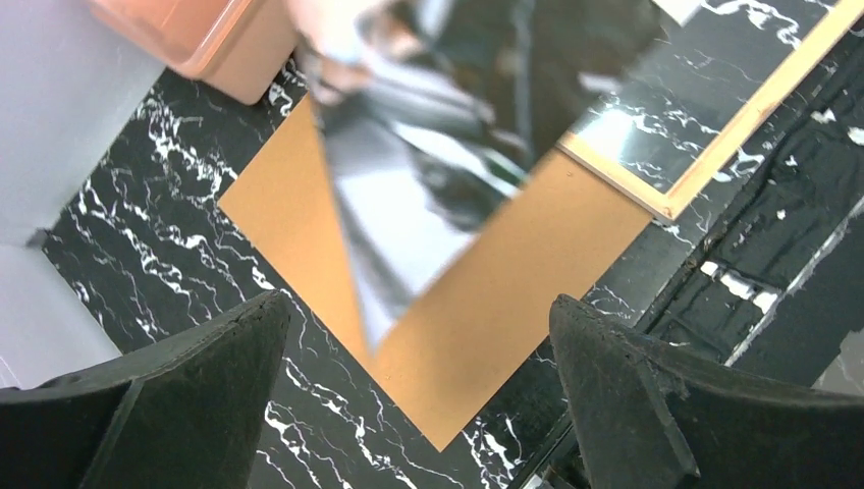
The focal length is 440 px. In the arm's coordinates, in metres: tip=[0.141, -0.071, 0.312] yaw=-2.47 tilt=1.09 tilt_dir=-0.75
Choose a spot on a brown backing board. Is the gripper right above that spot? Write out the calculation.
Brown backing board: at (509, 336)
Spot straight below the gripper: (506, 323)
Gap right in the image ≈ 0.003 m
Gap up in the image ≈ -0.012 m
Image right, in the arm's axes = (cos(yaw), sin(yaw)) = (cos(-2.47), sin(-2.47)) = (-0.783, -0.622)
Image up, in the arm's axes = (-sin(yaw), cos(yaw)) = (0.622, -0.783)
Move = gap right · image right + gap up · image up = 0.003 · (-0.783, -0.622) + (-0.012) · (0.622, -0.783) = (-0.010, 0.008) m
Goal = tip + move = (0.141, -0.071) + (-0.010, 0.008) = (0.131, -0.063) m
Distance to move = √((-0.010)² + 0.008²) = 0.013 m
Lined up (within 0.02 m)? 0.013 < 0.02, so yes
